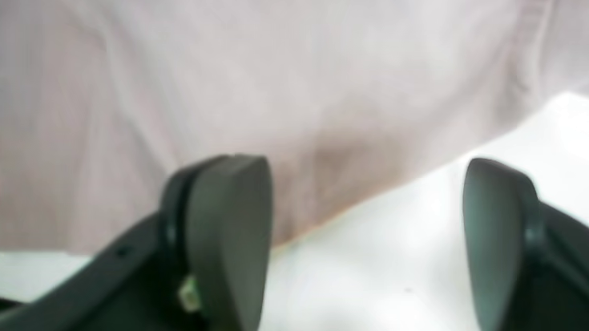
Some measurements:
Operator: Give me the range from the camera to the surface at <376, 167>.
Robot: Approx. 16.1 centimetres.
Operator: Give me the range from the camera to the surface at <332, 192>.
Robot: Approx. 17.2 centimetres.
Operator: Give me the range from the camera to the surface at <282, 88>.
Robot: Approx. 18.7 centimetres.
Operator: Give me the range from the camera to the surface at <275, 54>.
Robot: Approx. 18.8 centimetres.
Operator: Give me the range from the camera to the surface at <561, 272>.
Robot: Approx. 6.5 centimetres.
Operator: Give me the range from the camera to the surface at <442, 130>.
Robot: Approx. 14.6 centimetres.
